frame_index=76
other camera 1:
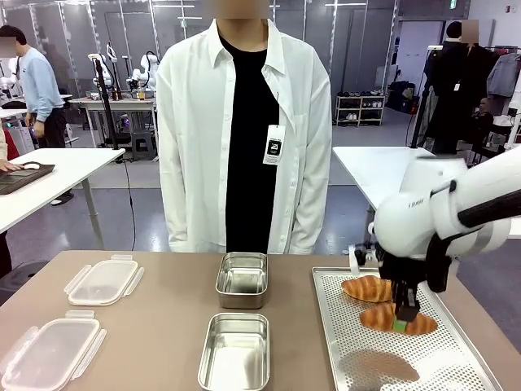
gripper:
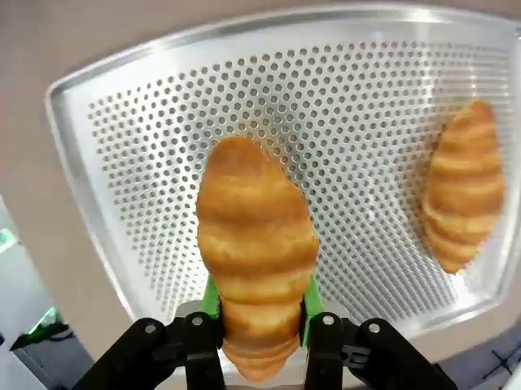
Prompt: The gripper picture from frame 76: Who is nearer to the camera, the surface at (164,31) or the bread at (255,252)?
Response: bread at (255,252)

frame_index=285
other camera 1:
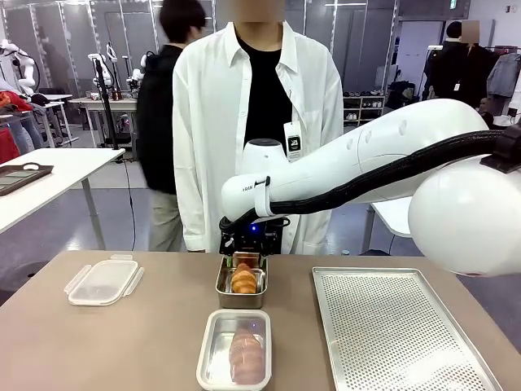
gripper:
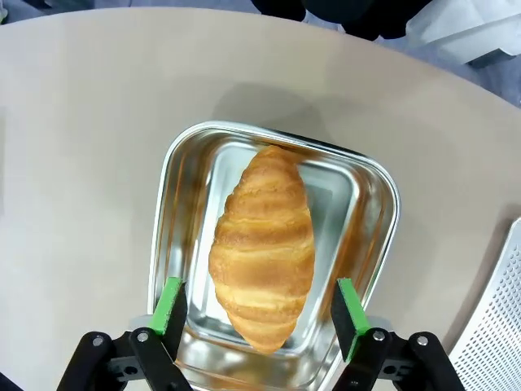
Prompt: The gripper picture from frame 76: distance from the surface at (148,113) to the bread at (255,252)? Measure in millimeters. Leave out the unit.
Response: 137

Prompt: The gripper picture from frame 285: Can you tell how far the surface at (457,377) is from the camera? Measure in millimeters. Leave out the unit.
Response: 66

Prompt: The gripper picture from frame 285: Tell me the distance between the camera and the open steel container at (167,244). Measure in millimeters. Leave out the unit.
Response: 174

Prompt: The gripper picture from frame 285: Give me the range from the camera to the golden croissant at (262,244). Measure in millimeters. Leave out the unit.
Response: 166

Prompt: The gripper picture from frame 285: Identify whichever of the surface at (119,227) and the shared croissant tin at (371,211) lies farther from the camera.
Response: surface at (119,227)

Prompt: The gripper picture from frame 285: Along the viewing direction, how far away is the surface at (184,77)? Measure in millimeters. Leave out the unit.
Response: 189

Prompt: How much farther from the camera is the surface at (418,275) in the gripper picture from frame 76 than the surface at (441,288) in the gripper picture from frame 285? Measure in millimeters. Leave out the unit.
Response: 40

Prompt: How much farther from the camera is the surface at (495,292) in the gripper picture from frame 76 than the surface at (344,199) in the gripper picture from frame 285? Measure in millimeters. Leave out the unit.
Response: 66

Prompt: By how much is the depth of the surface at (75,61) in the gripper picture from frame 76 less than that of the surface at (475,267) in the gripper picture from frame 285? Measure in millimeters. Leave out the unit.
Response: 28

